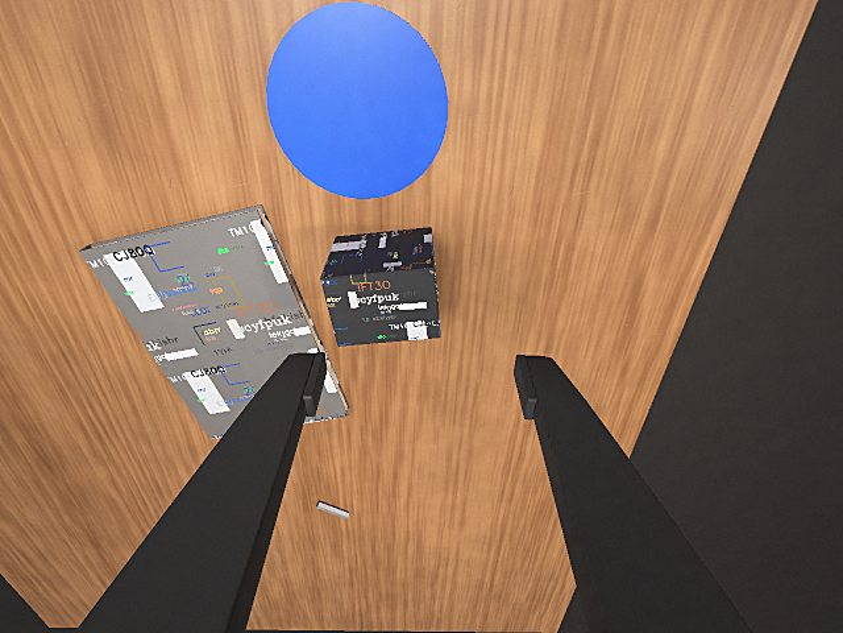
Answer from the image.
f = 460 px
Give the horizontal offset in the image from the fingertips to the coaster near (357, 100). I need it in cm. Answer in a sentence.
The lateral offset of the coaster near (357, 100) from the gripper fingertips is 3 centimetres to the left.

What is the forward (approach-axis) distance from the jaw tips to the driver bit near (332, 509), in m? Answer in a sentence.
Depth-wise, along the approach, the driver bit near (332, 509) lies in front of the fingers by 0.17 metres.

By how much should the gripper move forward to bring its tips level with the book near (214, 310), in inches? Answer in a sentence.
Depth-wise, along the approach, the book near (214, 310) lies in front of the fingers by 6 inches.

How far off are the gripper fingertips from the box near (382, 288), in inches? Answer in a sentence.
From the fingertips, the distance to the box near (382, 288) comes to 5 inches.

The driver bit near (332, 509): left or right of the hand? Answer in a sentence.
Relative to the end effector, the driver bit near (332, 509) falls on the left.

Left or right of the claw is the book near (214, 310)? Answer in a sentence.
To bring the tool in line with the book near (214, 310), nudge it left.

